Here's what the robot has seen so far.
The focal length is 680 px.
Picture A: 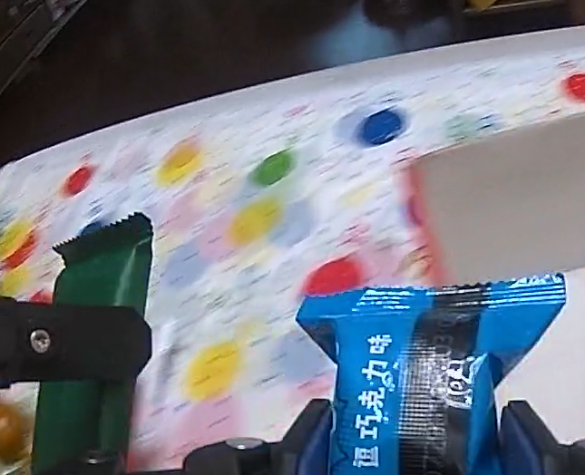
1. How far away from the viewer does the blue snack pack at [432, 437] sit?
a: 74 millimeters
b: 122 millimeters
b
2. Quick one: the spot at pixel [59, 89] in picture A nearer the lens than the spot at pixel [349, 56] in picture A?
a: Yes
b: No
b
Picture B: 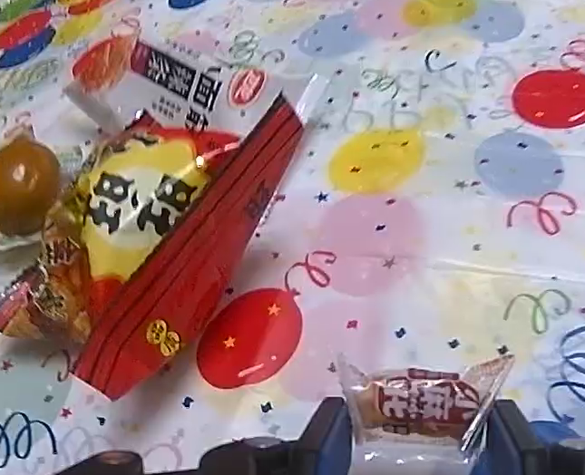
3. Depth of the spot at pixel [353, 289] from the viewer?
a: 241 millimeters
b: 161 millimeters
a
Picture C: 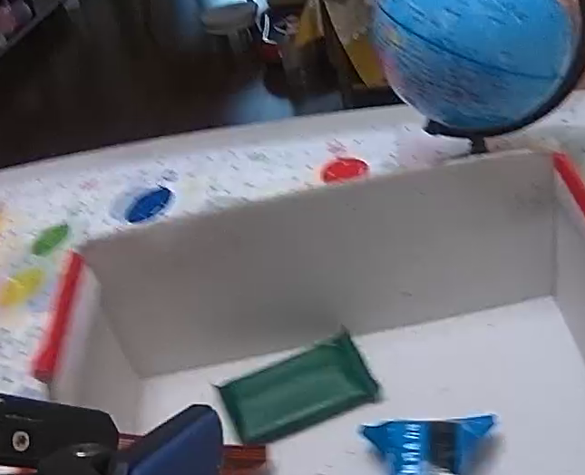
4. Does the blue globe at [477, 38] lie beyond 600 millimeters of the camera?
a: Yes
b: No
b
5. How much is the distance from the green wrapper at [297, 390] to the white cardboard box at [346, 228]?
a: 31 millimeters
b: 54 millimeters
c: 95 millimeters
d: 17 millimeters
c
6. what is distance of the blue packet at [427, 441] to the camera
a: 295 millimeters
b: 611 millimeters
a
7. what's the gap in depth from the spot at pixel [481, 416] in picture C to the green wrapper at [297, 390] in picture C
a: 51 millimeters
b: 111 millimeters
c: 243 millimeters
a
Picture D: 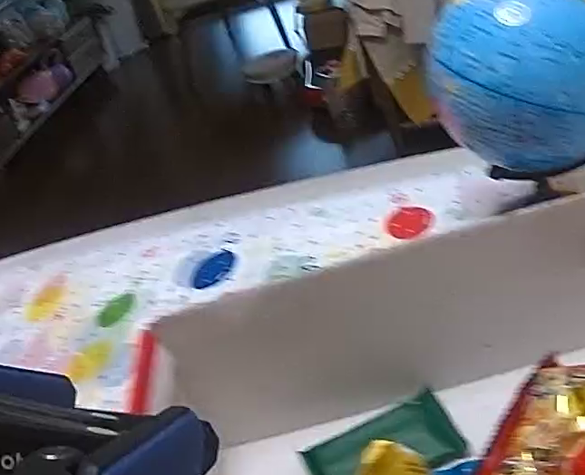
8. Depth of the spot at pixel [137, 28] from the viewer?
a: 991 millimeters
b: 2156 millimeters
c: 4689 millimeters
c
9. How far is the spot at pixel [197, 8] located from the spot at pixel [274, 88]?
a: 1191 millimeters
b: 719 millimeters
b
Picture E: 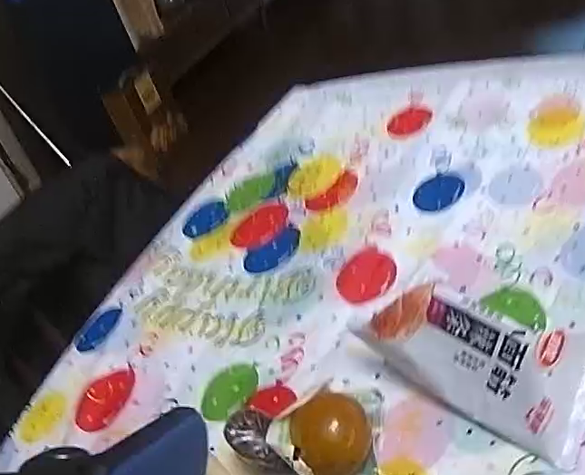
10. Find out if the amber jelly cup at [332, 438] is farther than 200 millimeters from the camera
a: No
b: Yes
b
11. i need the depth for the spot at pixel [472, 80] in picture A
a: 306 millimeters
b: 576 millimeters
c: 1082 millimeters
b
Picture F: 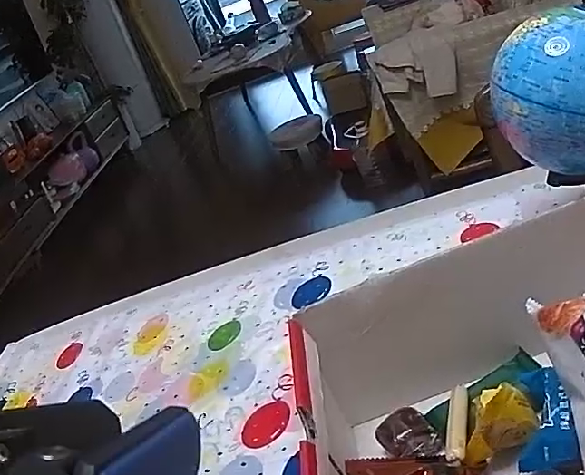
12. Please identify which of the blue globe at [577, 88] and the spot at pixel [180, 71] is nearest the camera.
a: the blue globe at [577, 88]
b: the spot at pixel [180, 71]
a
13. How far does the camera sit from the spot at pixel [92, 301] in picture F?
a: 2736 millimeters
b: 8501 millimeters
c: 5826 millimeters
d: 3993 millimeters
a
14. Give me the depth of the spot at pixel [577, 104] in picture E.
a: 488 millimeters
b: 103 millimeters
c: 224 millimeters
a
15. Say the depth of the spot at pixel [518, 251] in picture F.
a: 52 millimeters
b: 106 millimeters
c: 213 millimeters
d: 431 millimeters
d
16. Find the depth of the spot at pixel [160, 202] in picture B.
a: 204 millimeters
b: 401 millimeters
a
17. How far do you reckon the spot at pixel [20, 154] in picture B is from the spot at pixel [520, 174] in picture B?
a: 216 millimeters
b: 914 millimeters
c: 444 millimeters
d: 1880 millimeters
a
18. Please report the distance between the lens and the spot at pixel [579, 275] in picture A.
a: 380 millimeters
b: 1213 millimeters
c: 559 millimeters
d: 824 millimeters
a
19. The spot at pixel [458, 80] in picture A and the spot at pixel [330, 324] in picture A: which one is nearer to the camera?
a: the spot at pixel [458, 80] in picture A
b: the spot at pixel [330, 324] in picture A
b
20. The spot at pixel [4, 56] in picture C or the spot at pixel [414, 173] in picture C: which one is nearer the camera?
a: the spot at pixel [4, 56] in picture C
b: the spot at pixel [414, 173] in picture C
b
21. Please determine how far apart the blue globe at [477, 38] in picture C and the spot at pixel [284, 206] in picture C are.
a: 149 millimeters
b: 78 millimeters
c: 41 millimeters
a
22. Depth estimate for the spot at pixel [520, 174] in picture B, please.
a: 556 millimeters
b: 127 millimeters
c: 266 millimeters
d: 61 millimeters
c
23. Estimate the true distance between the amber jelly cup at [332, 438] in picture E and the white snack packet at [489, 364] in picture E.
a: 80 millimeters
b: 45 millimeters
a
